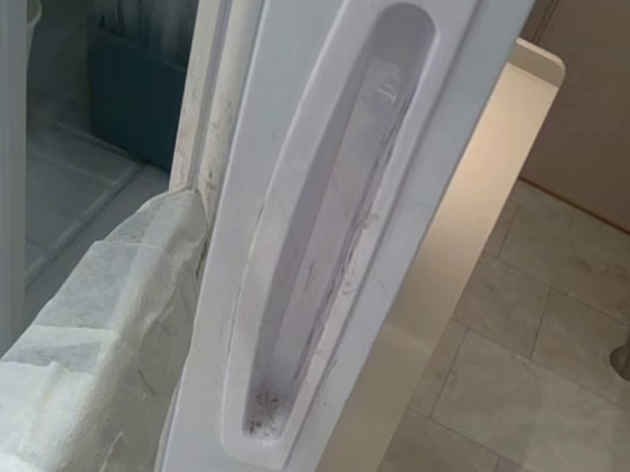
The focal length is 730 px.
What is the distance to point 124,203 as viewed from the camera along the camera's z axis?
453mm

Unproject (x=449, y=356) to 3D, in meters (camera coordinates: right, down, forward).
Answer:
(0.298, 0.266, 1.586)

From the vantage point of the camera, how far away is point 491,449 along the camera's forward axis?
1.451 meters

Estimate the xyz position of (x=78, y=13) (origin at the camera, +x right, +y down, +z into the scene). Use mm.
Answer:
(-123, -117, 407)

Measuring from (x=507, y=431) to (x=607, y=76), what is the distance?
94.8cm

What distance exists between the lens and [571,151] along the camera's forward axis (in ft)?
6.358

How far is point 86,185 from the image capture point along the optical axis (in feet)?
1.453

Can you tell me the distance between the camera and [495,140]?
28.18 inches

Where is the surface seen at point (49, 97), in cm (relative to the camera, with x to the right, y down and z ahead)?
(-14.8, -7.8, 43.7)

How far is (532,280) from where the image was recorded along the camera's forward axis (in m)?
1.857

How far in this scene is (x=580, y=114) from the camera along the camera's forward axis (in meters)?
1.884

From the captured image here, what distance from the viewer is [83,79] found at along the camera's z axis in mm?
430

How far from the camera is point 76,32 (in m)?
0.415
